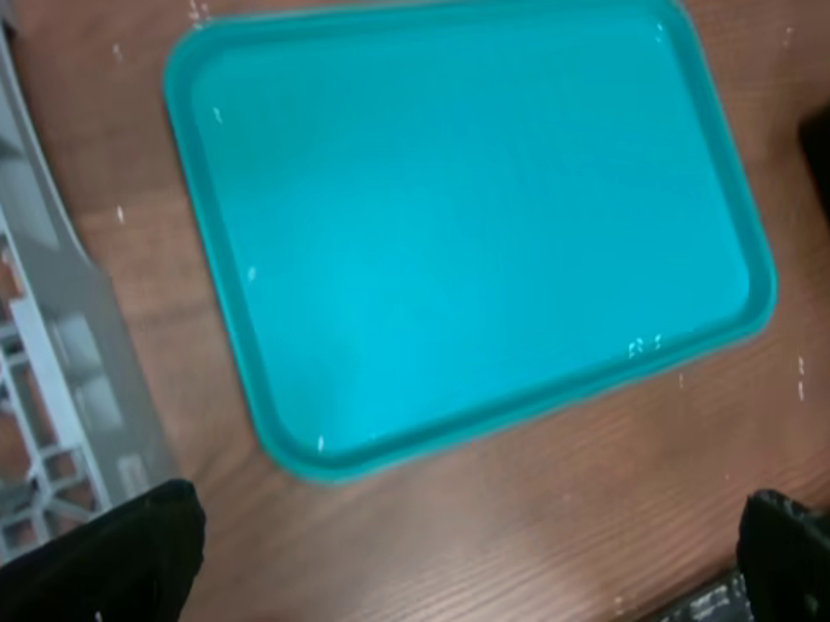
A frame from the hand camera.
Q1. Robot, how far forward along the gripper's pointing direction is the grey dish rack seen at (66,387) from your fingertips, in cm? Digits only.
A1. 11.9

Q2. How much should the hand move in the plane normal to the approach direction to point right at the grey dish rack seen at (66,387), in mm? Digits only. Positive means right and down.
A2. -166, 55

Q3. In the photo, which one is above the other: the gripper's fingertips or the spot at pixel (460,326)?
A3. The spot at pixel (460,326)

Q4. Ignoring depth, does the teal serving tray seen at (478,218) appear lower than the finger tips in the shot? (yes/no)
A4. No

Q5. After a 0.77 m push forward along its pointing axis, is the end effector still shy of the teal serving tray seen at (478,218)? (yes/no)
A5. No

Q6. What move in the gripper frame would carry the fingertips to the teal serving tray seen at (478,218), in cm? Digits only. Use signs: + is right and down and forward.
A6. 0.3, 4.5, 32.2

